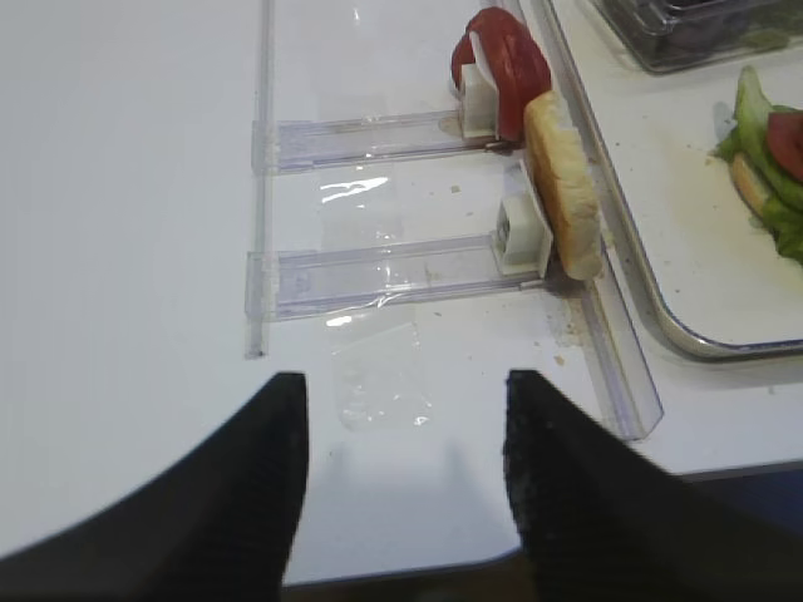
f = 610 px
Operator: Which way in the onboard image, up or down, gets the tool pointing at the tomato slice at x=784, y=128?
Robot: up
Operator: If the gripper were to line up with the tomato slice at x=784, y=128, would it shift left or right?
Robot: right
Operator: If the end effector travels 0.5 m straight along where it's pointed, does it stop short of the tomato slice at x=784, y=128? (Y/N)
Robot: N
